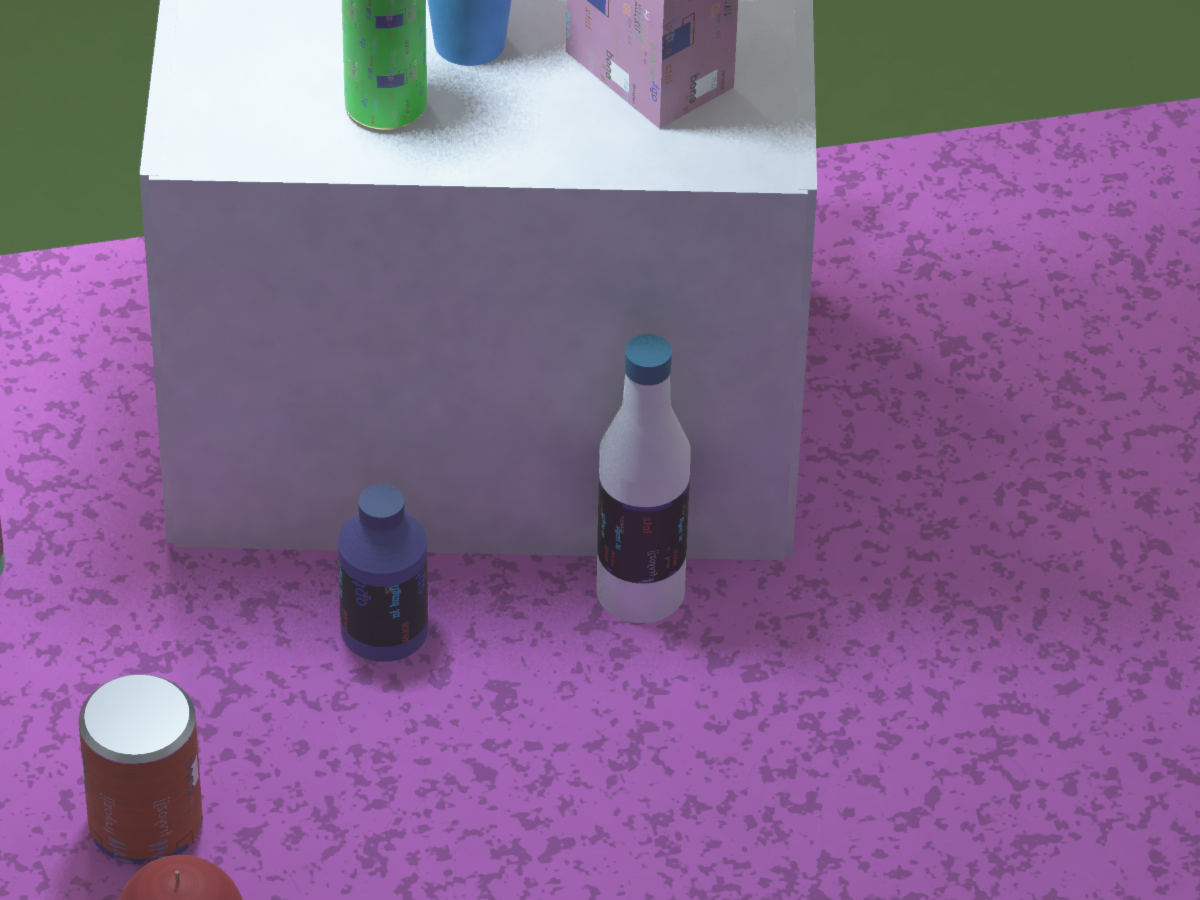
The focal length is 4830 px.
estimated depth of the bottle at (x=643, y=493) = 3.2 metres
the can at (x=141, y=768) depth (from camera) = 3.0 metres
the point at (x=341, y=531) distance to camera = 3.2 metres
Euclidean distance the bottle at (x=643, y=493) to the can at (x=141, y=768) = 0.4 metres
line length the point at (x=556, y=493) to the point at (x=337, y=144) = 0.3 metres
